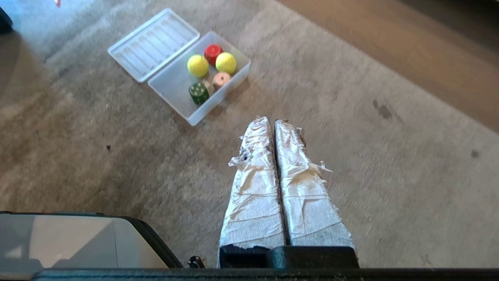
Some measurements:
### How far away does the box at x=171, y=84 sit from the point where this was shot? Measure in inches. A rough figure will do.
Approx. 32 inches.

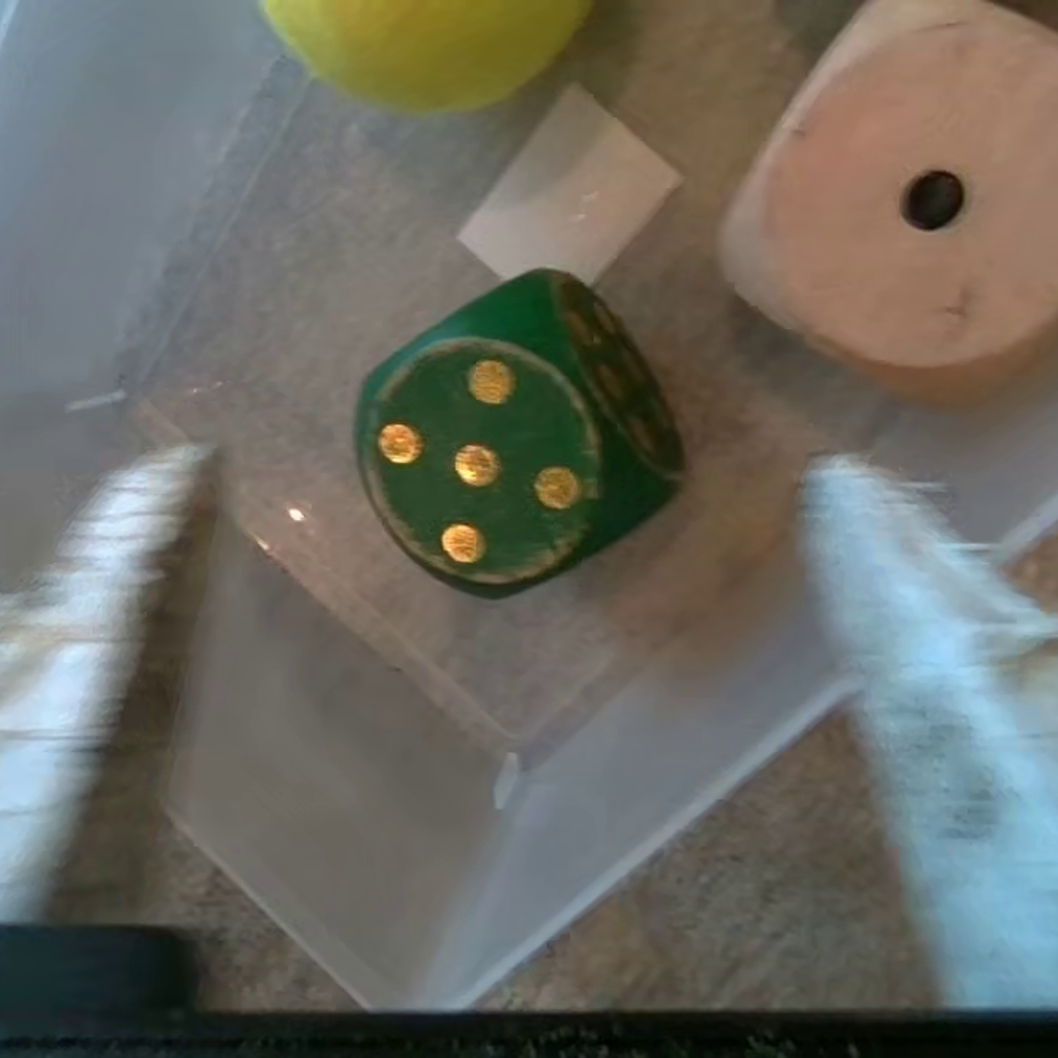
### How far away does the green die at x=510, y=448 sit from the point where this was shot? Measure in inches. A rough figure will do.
Approx. 7 inches.

